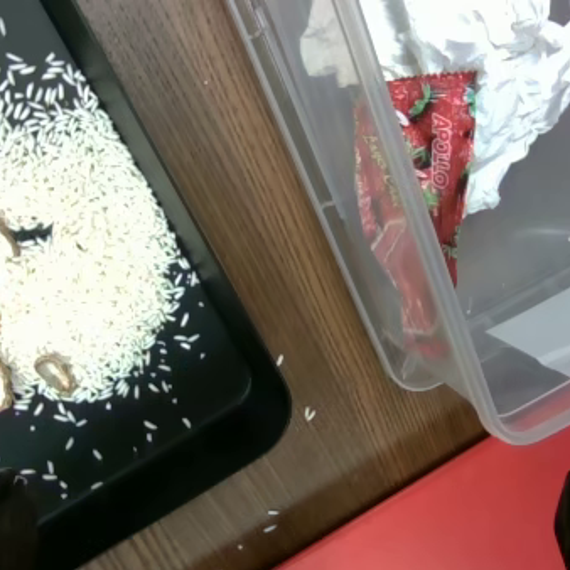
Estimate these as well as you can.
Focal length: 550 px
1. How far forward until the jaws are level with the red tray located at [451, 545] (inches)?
6.8 in
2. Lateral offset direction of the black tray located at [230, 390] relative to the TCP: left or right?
left
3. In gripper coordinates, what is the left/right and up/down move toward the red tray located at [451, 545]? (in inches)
3.8 in to the right and 8.5 in down
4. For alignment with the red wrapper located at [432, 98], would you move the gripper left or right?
right
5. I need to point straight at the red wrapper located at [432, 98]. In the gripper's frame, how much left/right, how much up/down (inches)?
2.5 in to the right and 1.9 in up
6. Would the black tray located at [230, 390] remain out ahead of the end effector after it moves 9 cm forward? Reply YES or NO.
YES
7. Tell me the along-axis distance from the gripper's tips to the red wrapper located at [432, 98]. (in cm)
19.8 cm
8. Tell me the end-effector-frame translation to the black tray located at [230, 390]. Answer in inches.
1.4 in to the left, 3.6 in down and 6.4 in forward
